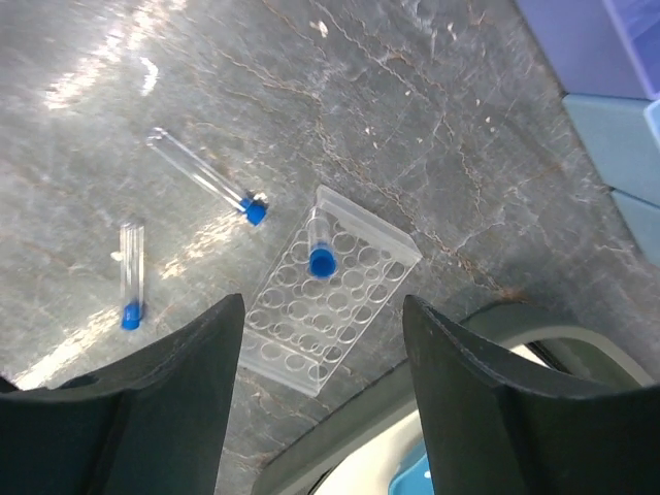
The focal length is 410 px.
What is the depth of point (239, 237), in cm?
28.2
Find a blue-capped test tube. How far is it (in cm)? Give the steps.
Pixel: (161, 141)
Edges: (149, 133), (263, 218)
Span in pixels = √((263 − 149)² + (218 − 133)²) = 142 px
Actual span ≈ 8.8 cm
Distance from the camera = focal length × actual span / span in pixels = 410 × 8.8 / 142 = 25.4 cm
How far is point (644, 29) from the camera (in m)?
0.235
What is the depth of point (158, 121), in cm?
24.8
